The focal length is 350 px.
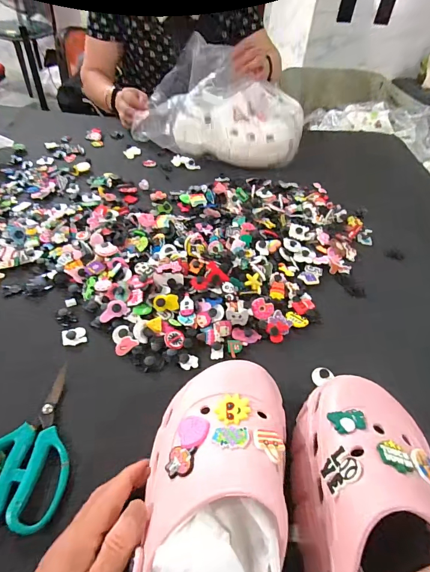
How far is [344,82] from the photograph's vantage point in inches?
53.17

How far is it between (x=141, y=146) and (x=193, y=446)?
67.7 cm

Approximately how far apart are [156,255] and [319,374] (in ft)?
0.873

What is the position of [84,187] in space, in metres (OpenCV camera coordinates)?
(-0.240, -0.181, 0.637)

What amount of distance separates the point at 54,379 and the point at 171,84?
2.390 ft

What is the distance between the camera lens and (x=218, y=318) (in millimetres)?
438

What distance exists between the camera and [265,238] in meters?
0.556

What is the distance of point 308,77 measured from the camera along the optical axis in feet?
4.363

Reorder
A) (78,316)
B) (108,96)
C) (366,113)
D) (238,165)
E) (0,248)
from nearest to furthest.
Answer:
(78,316) < (0,248) < (238,165) < (108,96) < (366,113)

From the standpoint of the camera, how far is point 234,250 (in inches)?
20.43

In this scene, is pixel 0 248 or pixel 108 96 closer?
pixel 0 248

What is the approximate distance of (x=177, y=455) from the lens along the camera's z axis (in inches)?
10.08

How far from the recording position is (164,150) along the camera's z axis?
75.8 cm

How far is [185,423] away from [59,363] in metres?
0.189

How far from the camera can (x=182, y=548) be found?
8.16 inches

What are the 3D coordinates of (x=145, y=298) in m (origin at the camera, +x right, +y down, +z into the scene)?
(-0.088, 0.016, 0.443)

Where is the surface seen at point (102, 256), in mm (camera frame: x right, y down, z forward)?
(-161, -42, 500)

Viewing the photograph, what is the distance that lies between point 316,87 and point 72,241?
1.257 meters

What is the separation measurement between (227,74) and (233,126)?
0.158 meters

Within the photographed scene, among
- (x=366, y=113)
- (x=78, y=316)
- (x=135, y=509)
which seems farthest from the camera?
(x=366, y=113)

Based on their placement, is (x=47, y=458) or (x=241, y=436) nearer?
(x=241, y=436)

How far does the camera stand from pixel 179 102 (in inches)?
28.26

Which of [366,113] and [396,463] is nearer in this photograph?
[396,463]
